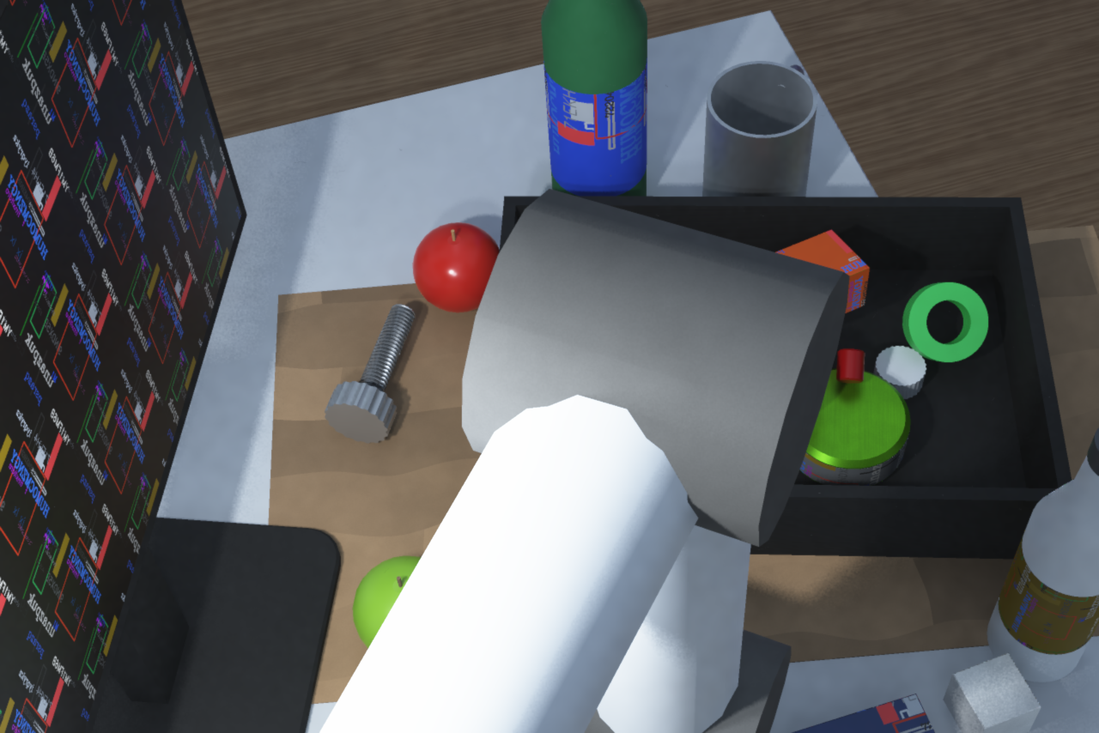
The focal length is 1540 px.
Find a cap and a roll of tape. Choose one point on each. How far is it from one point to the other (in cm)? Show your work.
Cap: at (901, 369), depth: about 110.8 cm
Roll of tape: at (968, 331), depth: about 110.2 cm
Gap in the image plane: about 5.4 cm
Depth gap = 110.8 - 110.2 = 0.6 cm
Total distance = sqrt(gap in the image plane^2 + depth gap^2) = sqrt(5.4^2 + 0.6^2) = 5.4 cm
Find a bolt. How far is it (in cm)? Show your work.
Position in the image: (368, 397)
Opposite edges: (350, 437), (404, 305)
Size in pixels = sqrt((404 - 350)^2 + (437 - 305)^2) = 143 px
True size: about 10.9 cm
Distance from the camera = focal length * true size / size in pixels = 1540 * 10.9 / 143 = 117.4 cm
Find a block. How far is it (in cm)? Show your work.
Position in the image: (992, 698)
Opposite edges: (956, 722), (1026, 682)
Size in pixels = sqrt((1026 - 956)^2 + (722 - 682)^2) = 81 px
True size: about 5.0 cm
Distance from the camera = focal length * true size / size in pixels = 1540 * 5.0 / 81 = 95.1 cm
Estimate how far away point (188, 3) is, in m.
2.848
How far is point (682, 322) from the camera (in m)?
0.515
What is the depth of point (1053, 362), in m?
1.130
